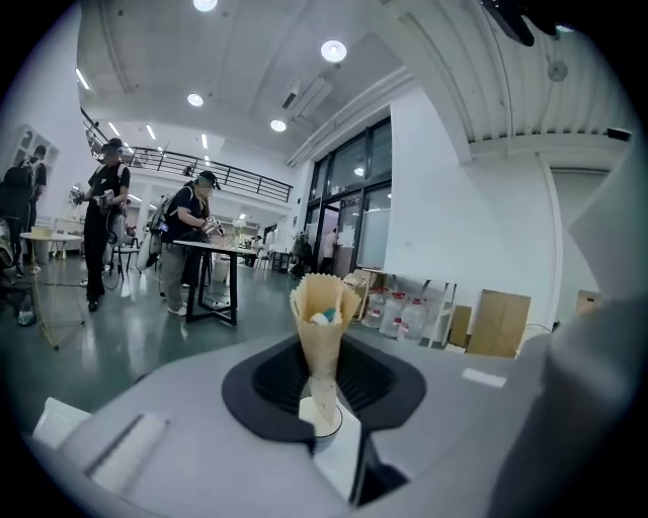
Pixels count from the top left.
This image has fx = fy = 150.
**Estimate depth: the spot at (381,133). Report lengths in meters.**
3.12

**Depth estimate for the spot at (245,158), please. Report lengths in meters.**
4.83

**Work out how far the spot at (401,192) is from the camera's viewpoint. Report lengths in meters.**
2.26

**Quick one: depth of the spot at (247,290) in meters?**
2.47

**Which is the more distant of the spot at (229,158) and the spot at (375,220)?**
spot at (229,158)

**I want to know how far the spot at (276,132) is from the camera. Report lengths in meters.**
4.37

